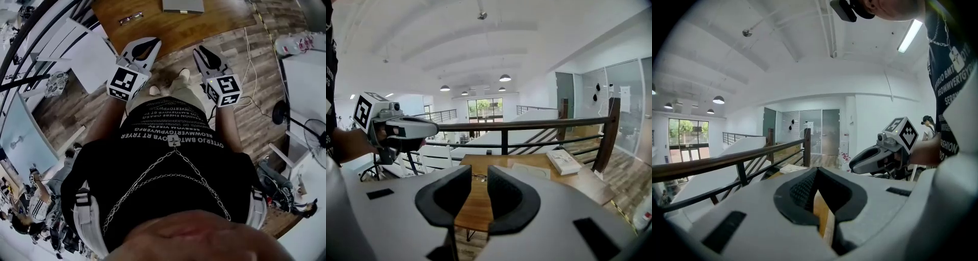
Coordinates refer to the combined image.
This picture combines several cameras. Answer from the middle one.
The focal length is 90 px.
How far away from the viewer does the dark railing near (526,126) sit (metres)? 0.816 metres
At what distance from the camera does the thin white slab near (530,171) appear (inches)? 21.6 inches
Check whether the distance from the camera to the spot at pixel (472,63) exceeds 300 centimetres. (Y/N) Y
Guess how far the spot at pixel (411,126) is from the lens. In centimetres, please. 13.5 centimetres
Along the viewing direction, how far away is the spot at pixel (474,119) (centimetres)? 716.9 centimetres
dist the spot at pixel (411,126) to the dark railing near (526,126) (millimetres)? 841 millimetres
